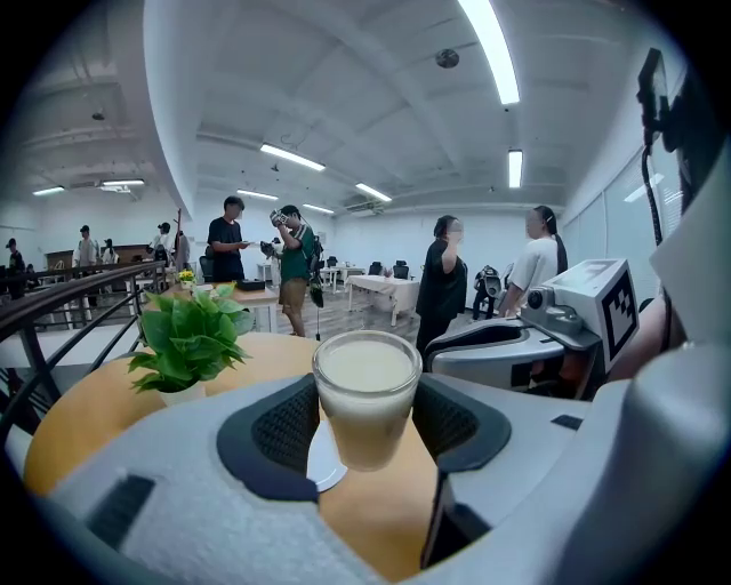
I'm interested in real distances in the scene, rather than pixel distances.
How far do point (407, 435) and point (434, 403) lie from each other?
0.346 metres

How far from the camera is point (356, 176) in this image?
447.6cm

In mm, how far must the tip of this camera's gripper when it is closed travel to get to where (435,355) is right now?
51

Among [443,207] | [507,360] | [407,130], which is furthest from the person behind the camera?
[443,207]

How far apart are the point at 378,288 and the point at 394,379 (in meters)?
3.013

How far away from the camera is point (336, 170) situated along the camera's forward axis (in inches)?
161.51

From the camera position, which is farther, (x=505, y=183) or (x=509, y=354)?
(x=505, y=183)

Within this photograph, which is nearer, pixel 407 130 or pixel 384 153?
pixel 407 130

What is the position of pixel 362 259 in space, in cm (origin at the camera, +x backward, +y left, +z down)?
(-644.5, 11.9, -110.5)

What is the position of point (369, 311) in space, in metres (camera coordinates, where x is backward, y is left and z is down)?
(-3.802, -0.082, 0.495)

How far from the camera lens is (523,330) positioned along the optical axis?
12.2cm

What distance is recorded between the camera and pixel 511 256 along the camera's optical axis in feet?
11.404

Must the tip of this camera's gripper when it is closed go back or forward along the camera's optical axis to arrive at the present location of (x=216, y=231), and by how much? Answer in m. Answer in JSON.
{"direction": "forward", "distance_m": 1.486}

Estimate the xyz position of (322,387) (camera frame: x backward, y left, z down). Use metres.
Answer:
(-0.073, 0.020, 0.047)

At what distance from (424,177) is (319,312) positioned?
4.563 meters

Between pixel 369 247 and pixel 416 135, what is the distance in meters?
3.954

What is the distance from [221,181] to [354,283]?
193.04 inches

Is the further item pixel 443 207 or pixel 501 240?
pixel 443 207

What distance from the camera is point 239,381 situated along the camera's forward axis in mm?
378

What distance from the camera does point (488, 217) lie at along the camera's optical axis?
3762mm

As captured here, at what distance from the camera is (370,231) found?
243.59 inches

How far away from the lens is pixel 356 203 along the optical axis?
5.803 m

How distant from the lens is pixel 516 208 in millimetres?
3137

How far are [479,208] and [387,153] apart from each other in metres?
2.697

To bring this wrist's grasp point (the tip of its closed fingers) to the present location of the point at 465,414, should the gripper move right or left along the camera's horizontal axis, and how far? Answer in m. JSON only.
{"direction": "right", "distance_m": 0.027}

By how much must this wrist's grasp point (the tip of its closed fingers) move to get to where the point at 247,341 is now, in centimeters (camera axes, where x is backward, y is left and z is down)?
(-48.5, 48.1, 15.4)

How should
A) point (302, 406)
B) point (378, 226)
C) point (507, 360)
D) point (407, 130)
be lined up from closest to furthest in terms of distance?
point (302, 406), point (507, 360), point (407, 130), point (378, 226)
